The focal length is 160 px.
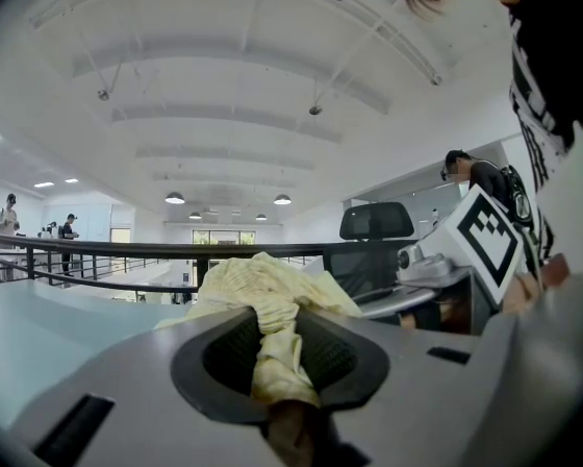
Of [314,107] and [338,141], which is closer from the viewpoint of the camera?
[314,107]

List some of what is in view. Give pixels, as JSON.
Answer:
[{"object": "pale yellow garment", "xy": [274, 286]}]

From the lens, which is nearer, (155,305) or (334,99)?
(155,305)

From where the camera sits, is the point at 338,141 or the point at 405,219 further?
the point at 338,141

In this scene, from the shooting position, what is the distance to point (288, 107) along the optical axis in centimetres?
260.5

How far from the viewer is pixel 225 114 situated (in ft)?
8.307

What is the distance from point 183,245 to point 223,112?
3.222 meters

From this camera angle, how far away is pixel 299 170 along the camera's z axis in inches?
191.08

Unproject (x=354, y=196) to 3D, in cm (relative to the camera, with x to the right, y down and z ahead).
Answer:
(156.5, -89.8, 371.9)

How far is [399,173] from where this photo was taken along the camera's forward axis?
2504 millimetres

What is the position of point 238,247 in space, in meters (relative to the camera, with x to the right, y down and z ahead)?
(-0.276, 0.076, 0.795)

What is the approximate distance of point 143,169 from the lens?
10.538 ft

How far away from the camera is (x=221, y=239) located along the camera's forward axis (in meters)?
5.807

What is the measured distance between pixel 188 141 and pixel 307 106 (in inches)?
115.14

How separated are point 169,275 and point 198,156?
17.510 ft

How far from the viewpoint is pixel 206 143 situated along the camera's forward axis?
3.267m

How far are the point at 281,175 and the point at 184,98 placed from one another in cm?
362.0

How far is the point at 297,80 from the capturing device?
77.78 inches
